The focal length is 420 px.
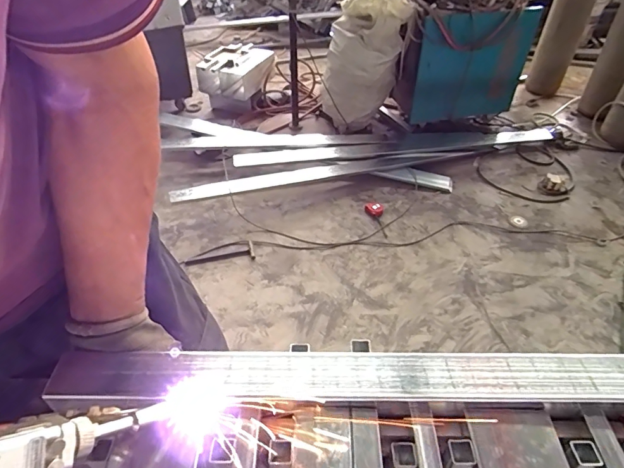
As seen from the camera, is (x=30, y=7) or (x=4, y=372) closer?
(x=30, y=7)

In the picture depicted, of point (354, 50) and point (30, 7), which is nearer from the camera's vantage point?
point (30, 7)

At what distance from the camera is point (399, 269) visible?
1605mm

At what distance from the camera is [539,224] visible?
178.9 centimetres

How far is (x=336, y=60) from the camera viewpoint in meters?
2.182

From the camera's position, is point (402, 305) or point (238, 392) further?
point (402, 305)

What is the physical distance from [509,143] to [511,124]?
219mm

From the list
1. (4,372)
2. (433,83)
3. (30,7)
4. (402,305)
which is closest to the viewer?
(30,7)

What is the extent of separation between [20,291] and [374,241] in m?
1.435

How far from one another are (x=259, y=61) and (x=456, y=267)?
153.2 centimetres

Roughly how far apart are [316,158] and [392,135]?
0.475m

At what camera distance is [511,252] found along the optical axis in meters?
1.685

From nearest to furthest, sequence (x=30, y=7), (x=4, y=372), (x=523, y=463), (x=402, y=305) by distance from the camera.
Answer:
(x=30, y=7)
(x=523, y=463)
(x=4, y=372)
(x=402, y=305)

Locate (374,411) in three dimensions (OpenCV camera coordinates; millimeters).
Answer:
(60, 169, 396)

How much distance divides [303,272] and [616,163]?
1.731 meters

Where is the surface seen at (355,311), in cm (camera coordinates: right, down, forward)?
(15.6, 27.4, 147.1)

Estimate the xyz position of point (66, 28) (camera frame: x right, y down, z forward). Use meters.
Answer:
(-0.137, -0.115, 0.232)

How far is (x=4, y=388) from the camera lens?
1.475ft

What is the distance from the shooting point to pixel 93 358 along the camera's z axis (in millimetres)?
418

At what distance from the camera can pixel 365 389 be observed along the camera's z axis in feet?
1.295

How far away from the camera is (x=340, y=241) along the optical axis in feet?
5.668

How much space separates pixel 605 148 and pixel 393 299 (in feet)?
5.333

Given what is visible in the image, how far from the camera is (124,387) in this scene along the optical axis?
39.5cm
